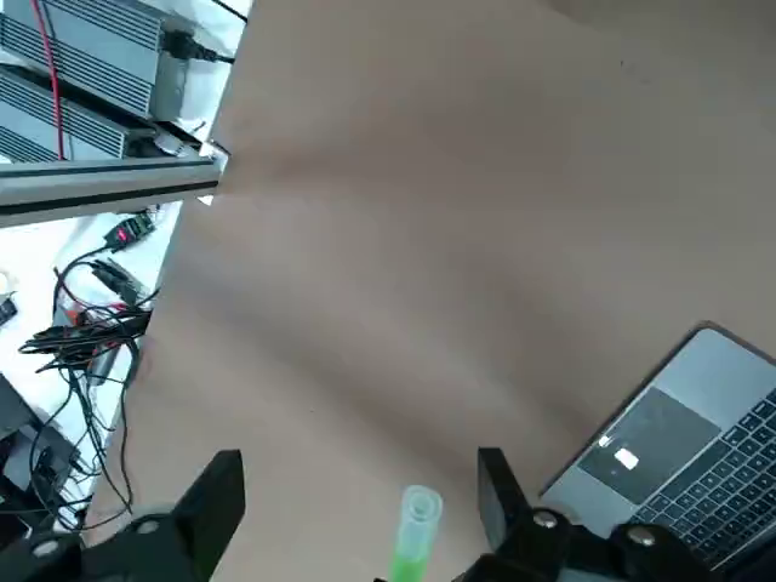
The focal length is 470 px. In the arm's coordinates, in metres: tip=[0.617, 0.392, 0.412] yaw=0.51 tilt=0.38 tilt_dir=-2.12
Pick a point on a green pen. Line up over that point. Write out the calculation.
Green pen: at (421, 502)
Going straight down, the gripper lands at: (503, 239)
Offset right in the picture ≈ 0.016 m (measured parallel to the ground, though from here the point appears left of the landing spot)
Offset up in the picture ≈ -0.024 m
Picture right, in the arm's axes = (cos(yaw), sin(yaw)) = (cos(0.51), sin(0.51)) = (0.873, 0.488)
Picture up, in the arm's axes = (-sin(yaw), cos(yaw)) = (-0.488, 0.873)
Move = offset right * picture right + offset up * picture up = 0.016 * (0.873, 0.488) + (-0.024) * (-0.488, 0.873) = (0.026, -0.013) m
Target = tip + move = (0.617, 0.392) + (0.026, -0.013) = (0.643, 0.379) m
Length of the move = sqrt(0.026^2 + (-0.013)^2) = 0.029 m
Lined up before moving (within 0.02 m)? 0.029 >= 0.02, so no
